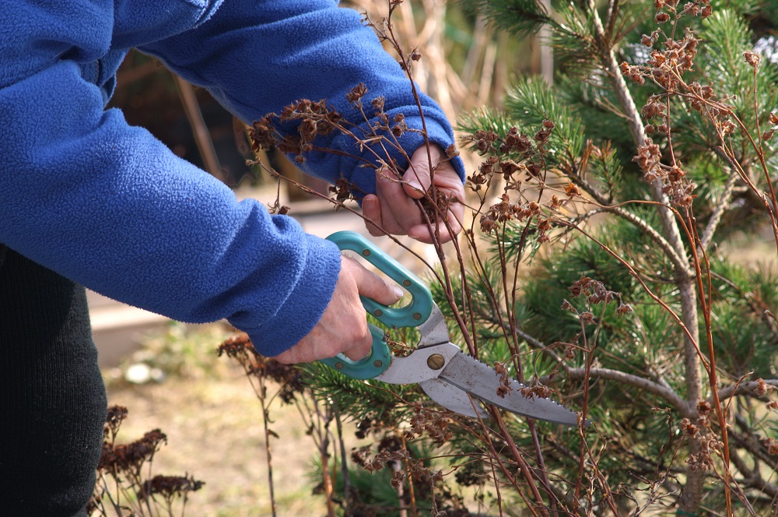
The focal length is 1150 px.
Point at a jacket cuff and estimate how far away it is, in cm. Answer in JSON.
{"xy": [409, 146], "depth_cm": 89.1}
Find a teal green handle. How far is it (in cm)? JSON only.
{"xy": [380, 311], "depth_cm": 84.5}
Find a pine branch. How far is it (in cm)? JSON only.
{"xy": [638, 383], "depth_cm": 97.4}
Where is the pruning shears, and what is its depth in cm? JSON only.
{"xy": [433, 353], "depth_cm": 84.1}
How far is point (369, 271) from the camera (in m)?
0.837
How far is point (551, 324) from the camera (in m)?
1.199
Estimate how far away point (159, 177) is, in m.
0.742
